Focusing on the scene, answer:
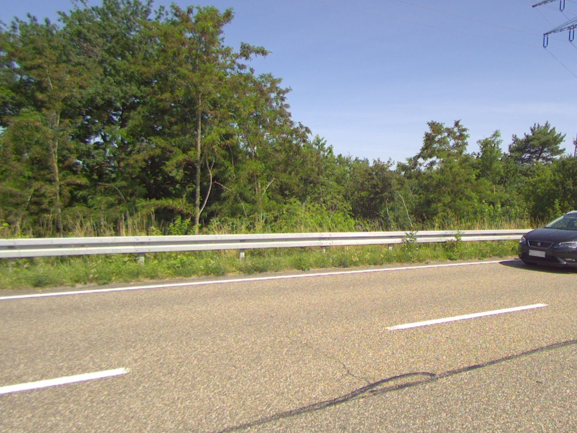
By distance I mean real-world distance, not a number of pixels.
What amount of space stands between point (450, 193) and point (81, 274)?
17.3 meters

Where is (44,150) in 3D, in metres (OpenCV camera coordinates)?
(-7.95, -2.11, 15.11)

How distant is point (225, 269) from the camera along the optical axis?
894 centimetres

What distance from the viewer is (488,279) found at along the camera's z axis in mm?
8022

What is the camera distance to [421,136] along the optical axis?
23085 millimetres

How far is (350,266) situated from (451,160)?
12732mm

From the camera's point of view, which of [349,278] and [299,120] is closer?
[349,278]

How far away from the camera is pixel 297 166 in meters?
25.4

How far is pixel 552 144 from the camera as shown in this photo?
1940 inches

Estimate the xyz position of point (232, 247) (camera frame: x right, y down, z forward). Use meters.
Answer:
(-1.33, 0.72, 10.76)

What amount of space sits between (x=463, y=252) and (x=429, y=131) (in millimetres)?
11532

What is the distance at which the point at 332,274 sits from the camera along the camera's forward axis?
8.63 meters

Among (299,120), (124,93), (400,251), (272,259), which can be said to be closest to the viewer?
(272,259)

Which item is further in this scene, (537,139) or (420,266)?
(537,139)

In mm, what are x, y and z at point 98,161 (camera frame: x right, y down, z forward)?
(-8254, -2356, 19944)

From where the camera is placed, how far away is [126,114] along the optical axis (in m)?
23.5

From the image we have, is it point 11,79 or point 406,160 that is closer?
point 11,79

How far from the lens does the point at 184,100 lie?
19.3m

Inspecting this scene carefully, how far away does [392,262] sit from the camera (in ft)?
33.1

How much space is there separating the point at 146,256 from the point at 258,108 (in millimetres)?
14590

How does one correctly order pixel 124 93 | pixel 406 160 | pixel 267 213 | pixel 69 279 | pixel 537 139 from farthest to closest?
pixel 537 139
pixel 406 160
pixel 124 93
pixel 267 213
pixel 69 279

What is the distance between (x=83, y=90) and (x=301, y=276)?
1377 centimetres

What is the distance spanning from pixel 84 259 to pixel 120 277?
27.3 inches
